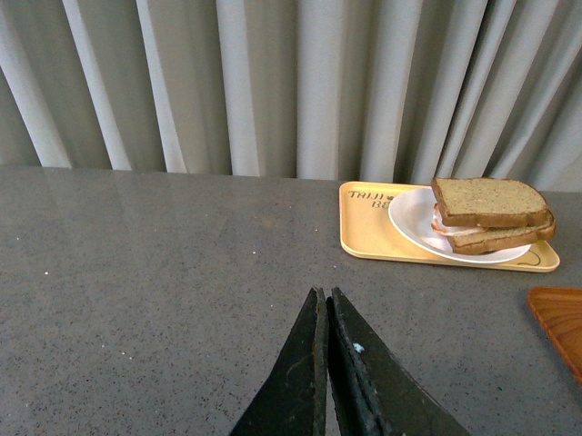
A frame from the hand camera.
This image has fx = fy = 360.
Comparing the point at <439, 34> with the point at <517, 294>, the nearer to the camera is the point at <517, 294>.
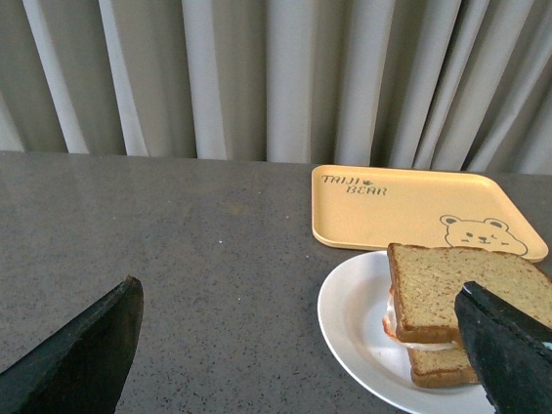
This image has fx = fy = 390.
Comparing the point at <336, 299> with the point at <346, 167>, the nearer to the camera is the point at <336, 299>.
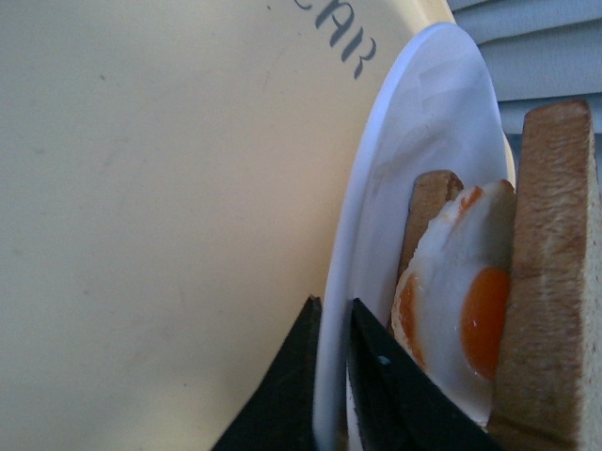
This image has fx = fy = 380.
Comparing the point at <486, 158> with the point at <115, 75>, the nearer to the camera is the point at <115, 75>.
